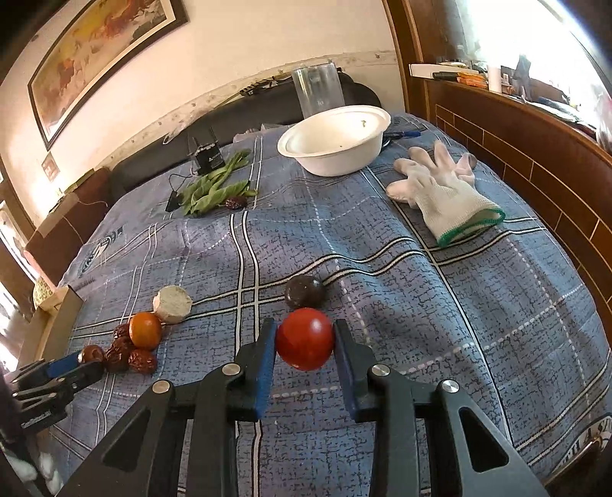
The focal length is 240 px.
**How far off is the red tomato @ column 305, row 338 from whoever took this picture (centimetres)?**
10.1 centimetres

**How far off is point column 412, row 155 from whoever took this picture (centimetres)?**
23.6 centimetres

**How far off is point column 326, row 182 from whoever took this picture (centimetres)?**
26.8 centimetres

